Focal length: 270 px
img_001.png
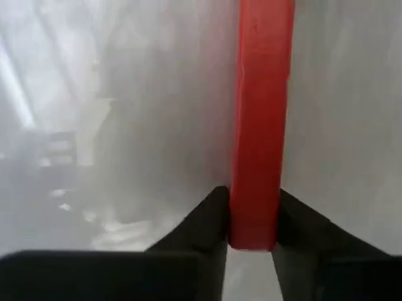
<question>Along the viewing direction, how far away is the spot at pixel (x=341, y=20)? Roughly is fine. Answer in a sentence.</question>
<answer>The depth is 11 cm.</answer>
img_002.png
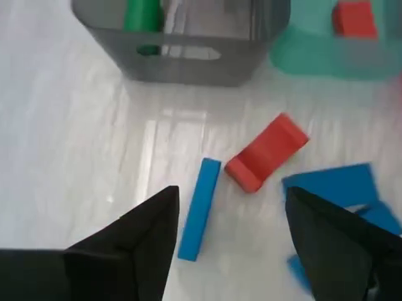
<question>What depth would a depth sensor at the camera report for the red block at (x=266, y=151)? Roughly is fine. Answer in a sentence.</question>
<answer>It's about 22 cm away.</answer>
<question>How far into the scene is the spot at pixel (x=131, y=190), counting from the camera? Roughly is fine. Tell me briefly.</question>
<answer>Looks like 23 cm.</answer>
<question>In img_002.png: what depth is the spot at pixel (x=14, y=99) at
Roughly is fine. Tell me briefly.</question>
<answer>Roughly 24 cm from the viewpoint.</answer>
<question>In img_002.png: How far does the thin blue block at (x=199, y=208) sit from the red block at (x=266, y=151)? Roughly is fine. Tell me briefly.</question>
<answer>About 7 cm.</answer>
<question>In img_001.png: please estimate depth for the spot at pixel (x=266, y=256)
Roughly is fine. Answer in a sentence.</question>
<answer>It's about 13 cm away.</answer>
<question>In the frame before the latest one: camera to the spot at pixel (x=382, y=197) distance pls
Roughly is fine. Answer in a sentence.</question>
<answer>I'd estimate 14 cm.</answer>
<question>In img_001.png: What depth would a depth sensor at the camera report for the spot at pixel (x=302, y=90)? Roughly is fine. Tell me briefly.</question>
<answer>11 cm or so.</answer>
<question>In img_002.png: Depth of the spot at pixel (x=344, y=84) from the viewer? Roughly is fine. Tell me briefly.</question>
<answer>About 25 cm from the camera.</answer>
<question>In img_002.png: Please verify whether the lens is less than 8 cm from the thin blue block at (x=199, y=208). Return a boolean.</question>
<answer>False</answer>
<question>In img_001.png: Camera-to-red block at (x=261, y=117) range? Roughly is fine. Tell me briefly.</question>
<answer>Looks like 8 cm.</answer>
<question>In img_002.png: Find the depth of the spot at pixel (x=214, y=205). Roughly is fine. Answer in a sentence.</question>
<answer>It's roughly 22 cm from the lens.</answer>
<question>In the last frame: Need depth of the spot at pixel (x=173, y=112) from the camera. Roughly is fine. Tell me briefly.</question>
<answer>Roughly 24 cm from the viewpoint.</answer>
